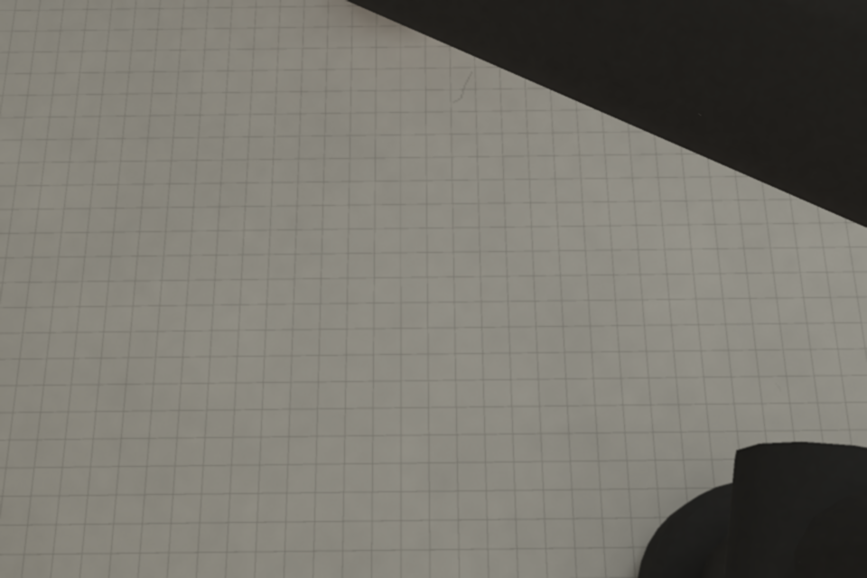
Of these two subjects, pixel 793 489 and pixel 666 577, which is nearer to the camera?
pixel 793 489

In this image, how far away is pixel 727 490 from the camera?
41.2 centimetres

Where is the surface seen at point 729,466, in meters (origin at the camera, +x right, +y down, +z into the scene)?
(0.126, 0.075, 0.449)

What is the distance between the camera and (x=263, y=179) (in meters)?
0.496

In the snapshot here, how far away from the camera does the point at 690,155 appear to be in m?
0.498

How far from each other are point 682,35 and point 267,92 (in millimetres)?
391

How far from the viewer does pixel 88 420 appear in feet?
1.503

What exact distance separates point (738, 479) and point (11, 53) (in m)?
0.397

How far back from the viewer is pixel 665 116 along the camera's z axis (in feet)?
0.504

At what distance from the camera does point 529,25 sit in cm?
15.6

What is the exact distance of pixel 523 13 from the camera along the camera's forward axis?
6.11 inches

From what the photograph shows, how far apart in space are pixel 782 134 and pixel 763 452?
0.680 feet

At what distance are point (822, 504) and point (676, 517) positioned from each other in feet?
0.347

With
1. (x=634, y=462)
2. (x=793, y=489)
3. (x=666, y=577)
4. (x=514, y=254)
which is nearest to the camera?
(x=793, y=489)

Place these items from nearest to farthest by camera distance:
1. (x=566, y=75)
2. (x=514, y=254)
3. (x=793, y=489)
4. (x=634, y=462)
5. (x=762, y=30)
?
(x=762, y=30) < (x=566, y=75) < (x=793, y=489) < (x=634, y=462) < (x=514, y=254)

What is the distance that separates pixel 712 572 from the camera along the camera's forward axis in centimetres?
38.5

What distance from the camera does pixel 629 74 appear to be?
0.151 m

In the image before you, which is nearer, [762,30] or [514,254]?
[762,30]

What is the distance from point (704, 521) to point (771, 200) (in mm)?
164

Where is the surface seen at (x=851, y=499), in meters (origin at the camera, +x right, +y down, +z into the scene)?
(0.119, 0.060, 0.301)

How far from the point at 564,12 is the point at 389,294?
1.086 feet

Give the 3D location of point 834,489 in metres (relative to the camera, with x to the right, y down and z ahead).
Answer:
(0.118, 0.059, 0.310)

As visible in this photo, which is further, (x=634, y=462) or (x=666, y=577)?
(x=634, y=462)
